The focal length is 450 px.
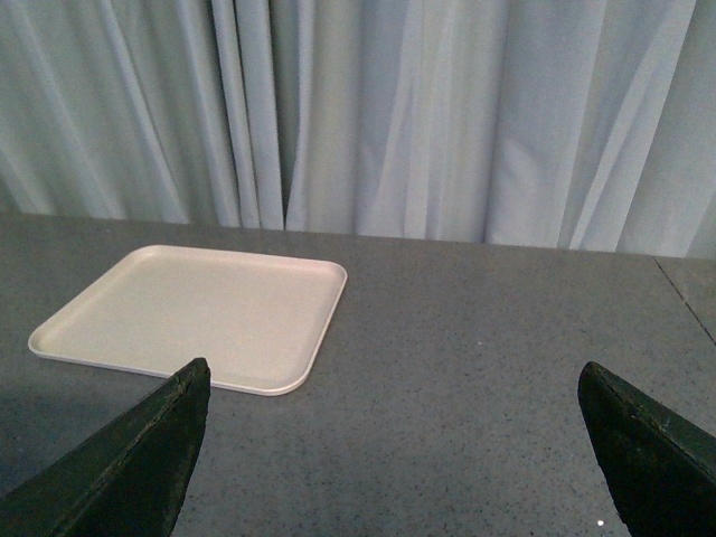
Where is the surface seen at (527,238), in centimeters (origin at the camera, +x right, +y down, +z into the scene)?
(23.8, -5.0, 62.7)

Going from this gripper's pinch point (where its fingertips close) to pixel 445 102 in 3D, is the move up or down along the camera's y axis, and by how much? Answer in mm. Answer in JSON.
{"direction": "up", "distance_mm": 235}

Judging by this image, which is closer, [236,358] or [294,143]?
[236,358]

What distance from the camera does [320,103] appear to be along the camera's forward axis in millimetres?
581

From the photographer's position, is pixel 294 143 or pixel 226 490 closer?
pixel 226 490

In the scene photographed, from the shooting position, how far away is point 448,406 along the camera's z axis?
400 millimetres

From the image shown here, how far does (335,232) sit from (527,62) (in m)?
0.351

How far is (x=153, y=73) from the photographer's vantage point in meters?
0.615

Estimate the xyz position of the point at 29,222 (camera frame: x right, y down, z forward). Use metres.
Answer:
(-0.562, -0.089, 0.754)

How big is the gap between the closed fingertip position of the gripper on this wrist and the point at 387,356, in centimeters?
36.4

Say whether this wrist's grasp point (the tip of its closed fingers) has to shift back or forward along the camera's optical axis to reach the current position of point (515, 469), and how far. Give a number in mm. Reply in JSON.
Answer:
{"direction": "forward", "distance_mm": 247}

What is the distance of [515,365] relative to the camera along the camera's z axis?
0.445 meters

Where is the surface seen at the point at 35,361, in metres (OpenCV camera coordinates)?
(-0.335, 0.091, 0.457)

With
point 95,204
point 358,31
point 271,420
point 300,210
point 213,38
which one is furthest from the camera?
point 95,204

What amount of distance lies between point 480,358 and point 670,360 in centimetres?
19.2

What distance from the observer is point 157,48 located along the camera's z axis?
59.8cm

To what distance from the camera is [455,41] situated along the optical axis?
20.17 inches

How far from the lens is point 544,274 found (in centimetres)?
58.9

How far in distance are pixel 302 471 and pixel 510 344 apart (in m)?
0.252

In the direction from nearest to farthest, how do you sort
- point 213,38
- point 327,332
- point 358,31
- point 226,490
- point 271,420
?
1. point 226,490
2. point 271,420
3. point 327,332
4. point 358,31
5. point 213,38

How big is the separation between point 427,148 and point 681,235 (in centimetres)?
35.4

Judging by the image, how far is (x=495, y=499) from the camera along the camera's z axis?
32.6 cm

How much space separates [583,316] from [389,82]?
35.5 cm

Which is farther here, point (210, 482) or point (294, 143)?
point (294, 143)

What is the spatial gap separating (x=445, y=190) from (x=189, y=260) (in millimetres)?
374

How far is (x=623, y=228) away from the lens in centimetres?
60.0

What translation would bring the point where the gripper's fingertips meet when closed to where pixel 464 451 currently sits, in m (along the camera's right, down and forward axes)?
(0.079, 0.122, 0.261)
